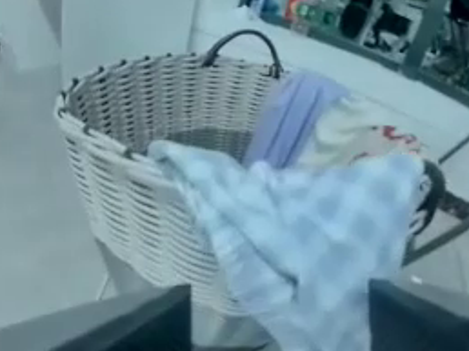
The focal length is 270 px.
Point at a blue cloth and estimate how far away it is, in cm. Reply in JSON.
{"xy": [293, 108], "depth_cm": 46.7}
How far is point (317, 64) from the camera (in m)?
1.07
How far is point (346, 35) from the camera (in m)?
1.34
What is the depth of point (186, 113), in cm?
43.2
